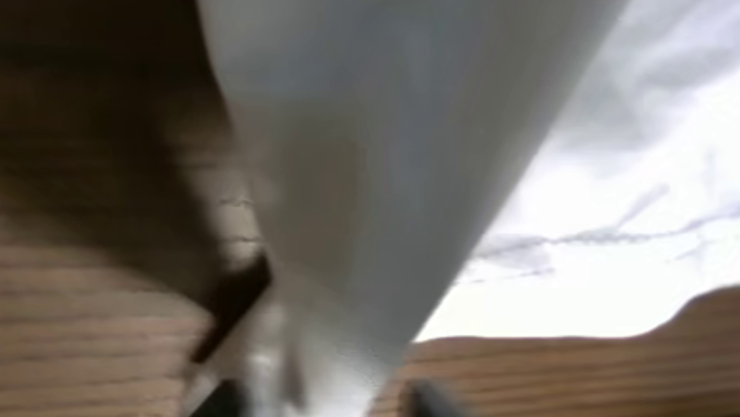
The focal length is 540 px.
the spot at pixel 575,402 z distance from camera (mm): 150
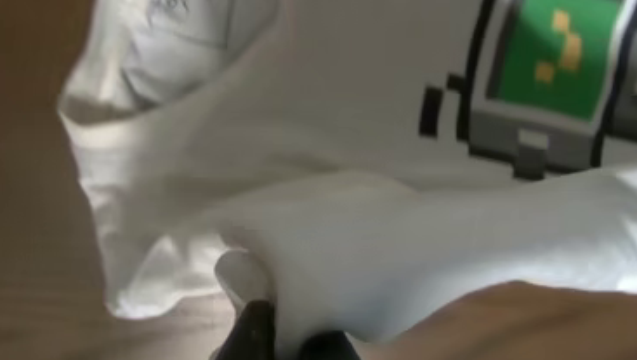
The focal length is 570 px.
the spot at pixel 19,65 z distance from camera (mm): 246
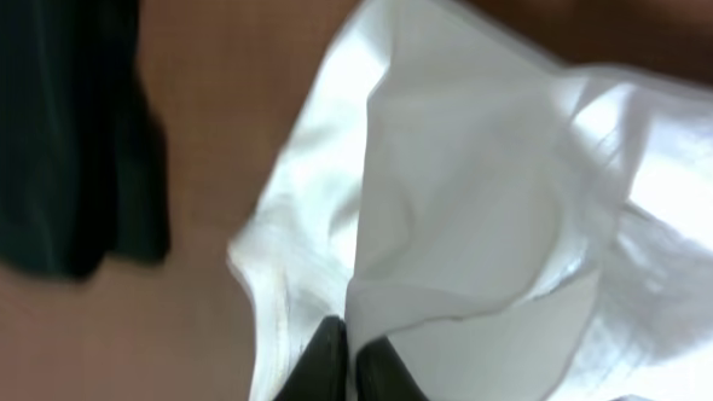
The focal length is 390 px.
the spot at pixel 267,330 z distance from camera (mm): 230
